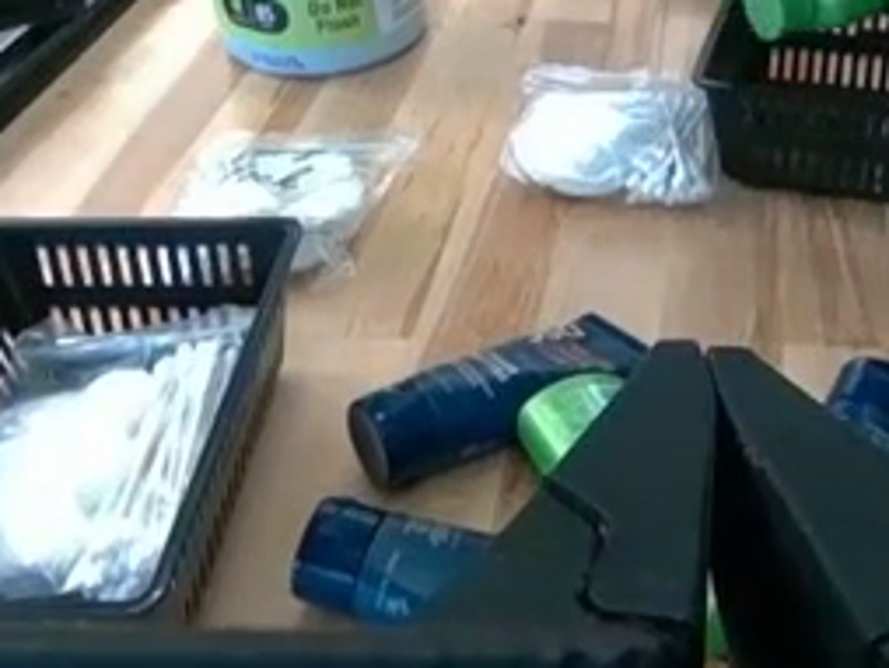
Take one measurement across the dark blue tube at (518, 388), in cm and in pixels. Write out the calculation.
Actual size ≈ 10.4 cm
Edges: (355, 450), (640, 343)
Size in pixels = √((640 − 355)² + (450 − 343)²) = 304 px
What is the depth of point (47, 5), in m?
0.592
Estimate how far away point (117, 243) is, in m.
0.384
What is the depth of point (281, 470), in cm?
36.2
